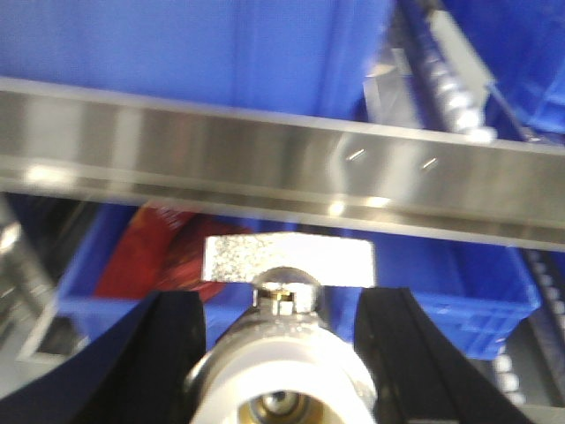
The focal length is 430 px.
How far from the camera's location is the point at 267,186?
0.36 metres

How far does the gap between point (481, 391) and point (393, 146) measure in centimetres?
26.2

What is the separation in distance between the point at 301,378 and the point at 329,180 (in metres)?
0.28

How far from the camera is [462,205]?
377 mm

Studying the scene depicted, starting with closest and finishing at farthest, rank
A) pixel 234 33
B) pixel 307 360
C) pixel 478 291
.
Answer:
pixel 307 360
pixel 234 33
pixel 478 291

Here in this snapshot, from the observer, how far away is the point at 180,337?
0.09m

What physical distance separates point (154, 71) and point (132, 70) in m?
0.02

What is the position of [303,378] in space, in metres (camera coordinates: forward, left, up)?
(0.087, -0.006, -0.037)

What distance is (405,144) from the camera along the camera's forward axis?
312 millimetres

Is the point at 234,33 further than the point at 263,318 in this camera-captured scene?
Yes

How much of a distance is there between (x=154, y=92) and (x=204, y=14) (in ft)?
0.24

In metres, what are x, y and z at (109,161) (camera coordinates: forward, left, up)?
(0.357, 0.134, 0.026)

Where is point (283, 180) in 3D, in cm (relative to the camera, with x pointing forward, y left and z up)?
(36.2, -0.9, 1.0)

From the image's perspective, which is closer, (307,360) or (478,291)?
(307,360)

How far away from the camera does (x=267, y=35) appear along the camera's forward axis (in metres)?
0.30

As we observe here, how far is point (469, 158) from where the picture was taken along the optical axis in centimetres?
33.3

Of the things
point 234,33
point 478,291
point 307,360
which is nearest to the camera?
point 307,360

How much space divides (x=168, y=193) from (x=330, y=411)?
301 millimetres

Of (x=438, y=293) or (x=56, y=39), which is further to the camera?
(x=438, y=293)

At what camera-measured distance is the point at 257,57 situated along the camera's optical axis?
31.2cm

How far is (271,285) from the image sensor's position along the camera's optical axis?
115 mm

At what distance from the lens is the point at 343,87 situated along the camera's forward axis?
324 millimetres

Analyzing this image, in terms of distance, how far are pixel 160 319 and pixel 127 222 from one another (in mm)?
813
